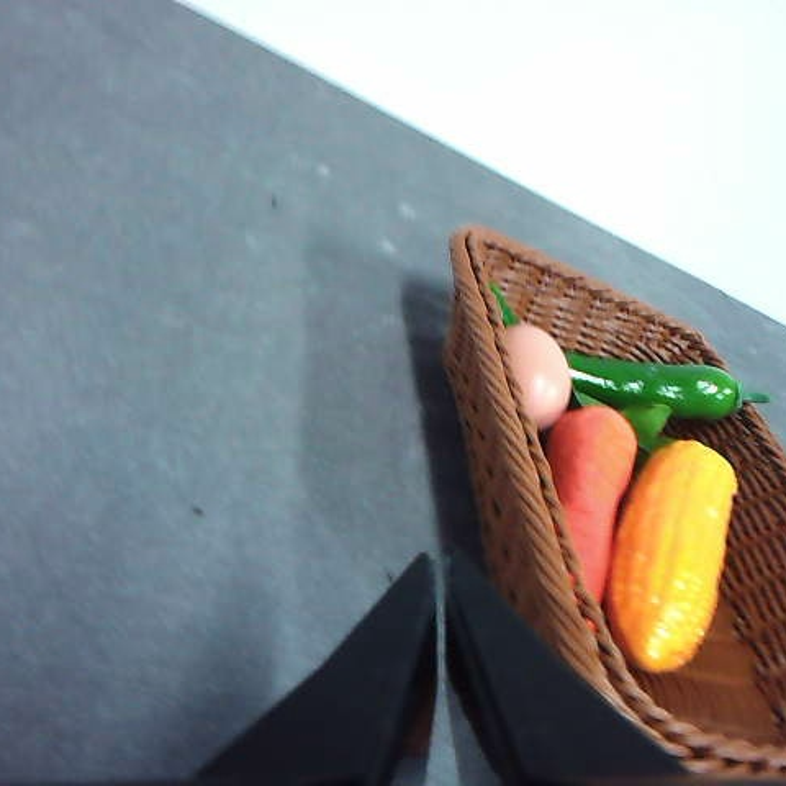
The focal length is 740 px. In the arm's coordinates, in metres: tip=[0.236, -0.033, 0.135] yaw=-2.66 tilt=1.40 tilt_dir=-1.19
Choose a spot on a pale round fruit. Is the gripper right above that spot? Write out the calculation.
Pale round fruit: pixel (537, 375)
Where the gripper would land: below the image
Offset right in the image: about 0.084 m
Offset up in the image: about 0.220 m
Image right, in the arm's axes = (cos(yaw), sin(yaw)) = (cos(-2.66), sin(-2.66)) = (-0.886, -0.463)
Image up, in the arm's axes = (-sin(yaw), cos(yaw)) = (0.463, -0.886)
Move = offset right * image right + offset up * image up = 0.084 * (-0.886, -0.463) + 0.220 * (0.463, -0.886) = (0.027, -0.234) m
Goal = tip + move = (0.236, -0.033) + (0.027, -0.234) = (0.263, -0.267) m
Distance to move = sqrt(0.027^2 + (-0.234)^2) = 0.236 m
Lined up (within 0.02 m)? 0.236 >= 0.02, so no
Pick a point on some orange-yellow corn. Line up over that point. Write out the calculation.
Orange-yellow corn: pixel (672, 554)
Where the gripper would land: below the image
Offset right in the image: about 0.135 m
Offset up in the image: about 0.126 m
Image right, in the arm's axes = (cos(yaw), sin(yaw)) = (cos(-2.66), sin(-2.66)) = (-0.886, -0.463)
Image up, in the arm's axes = (-sin(yaw), cos(yaw)) = (0.463, -0.886)
Move = offset right * image right + offset up * image up = 0.135 * (-0.886, -0.463) + 0.126 * (0.463, -0.886) = (-0.061, -0.174) m
Goal = tip + move = (0.236, -0.033) + (-0.061, -0.174) = (0.175, -0.207) m
Distance to move = sqrt((-0.061)^2 + (-0.174)^2) = 0.184 m
Lined up before the move (within 0.02 m)? 0.184 >= 0.02, so no
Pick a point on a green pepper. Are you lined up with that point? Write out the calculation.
Green pepper: pixel (657, 388)
Where the gripper would land: below the image
Offset right in the image: about 0.167 m
Offset up in the image: about 0.268 m
Image right, in the arm's axes = (cos(yaw), sin(yaw)) = (cos(-2.66), sin(-2.66)) = (-0.886, -0.463)
Image up, in the arm's axes = (-sin(yaw), cos(yaw)) = (0.463, -0.886)
Move = offset right * image right + offset up * image up = 0.167 * (-0.886, -0.463) + 0.268 * (0.463, -0.886) = (-0.024, -0.315) m
Goal = tip + move = (0.236, -0.033) + (-0.024, -0.315) = (0.212, -0.348) m
Distance to move = sqrt((-0.024)^2 + (-0.315)^2) = 0.316 m
Lined up (within 0.02 m)? 0.316 >= 0.02, so no
